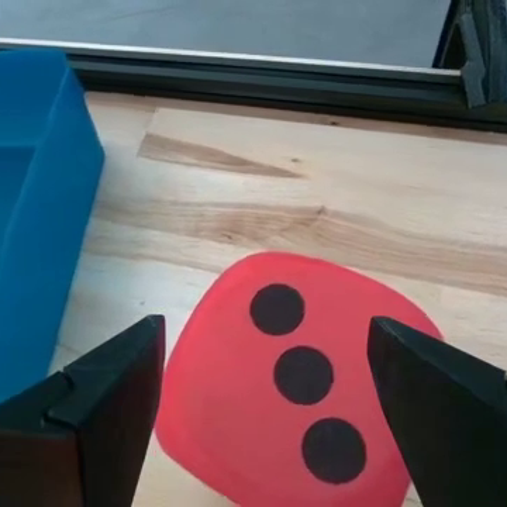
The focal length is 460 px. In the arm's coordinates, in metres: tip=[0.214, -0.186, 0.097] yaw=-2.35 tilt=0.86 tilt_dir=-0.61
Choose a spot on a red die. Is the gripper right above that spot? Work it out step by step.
Red die: pixel (272, 427)
Going straight down, the gripper lands at: (280, 366)
Error right in the picture ≈ -0.004 m
Error up in the picture ≈ -0.018 m
Picture right, in the arm's axes = (cos(yaw), sin(yaw)) = (cos(-2.35), sin(-2.35)) = (-0.703, -0.711)
Picture up, in the arm's axes = (-sin(yaw), cos(yaw)) = (0.711, -0.703)
Move = error right × picture right + error up × picture up = -0.004 × (-0.703, -0.711) + (-0.018) × (0.711, -0.703) = (-0.010, 0.015) m
Goal = tip + move = (0.214, -0.186) + (-0.010, 0.015) = (0.204, -0.171) m
Length of the move = √((-0.010)² + 0.015²) = 0.018 m
Lined up (within 0.02 m)? 0.018 < 0.02, so yes
